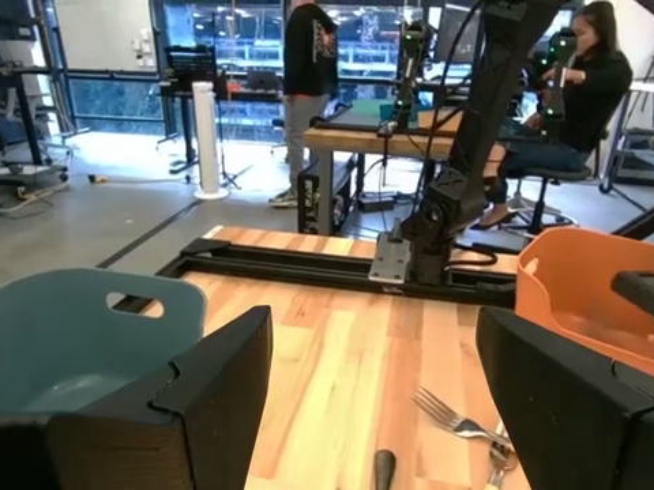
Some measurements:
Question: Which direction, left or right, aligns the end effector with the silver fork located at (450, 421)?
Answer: Right

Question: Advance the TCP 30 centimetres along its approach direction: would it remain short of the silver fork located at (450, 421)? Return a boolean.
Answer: False

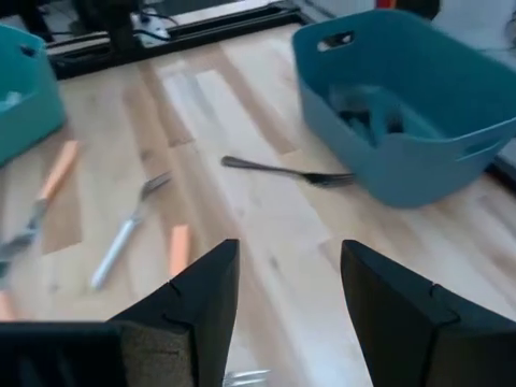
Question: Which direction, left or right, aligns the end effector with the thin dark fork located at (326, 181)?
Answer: Right

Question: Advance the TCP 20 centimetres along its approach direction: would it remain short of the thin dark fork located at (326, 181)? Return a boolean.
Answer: True

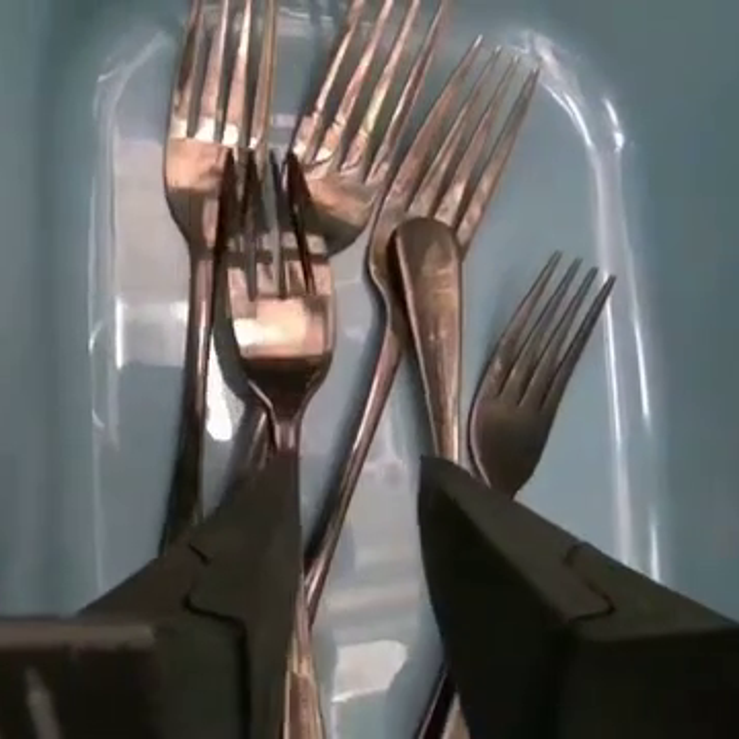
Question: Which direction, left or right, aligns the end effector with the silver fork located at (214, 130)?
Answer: Left

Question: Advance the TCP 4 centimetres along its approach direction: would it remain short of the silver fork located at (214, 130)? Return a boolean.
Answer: True

